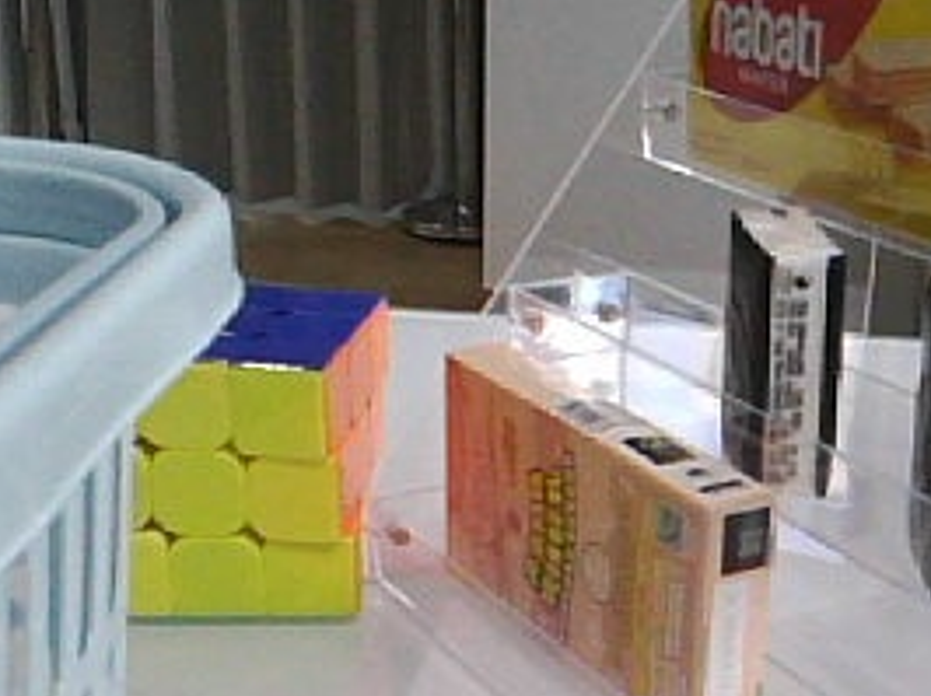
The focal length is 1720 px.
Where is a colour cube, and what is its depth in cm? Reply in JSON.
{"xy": [260, 449], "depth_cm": 54.6}
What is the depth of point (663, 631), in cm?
49.4
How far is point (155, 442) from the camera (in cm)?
54.4
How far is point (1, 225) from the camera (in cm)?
36.4
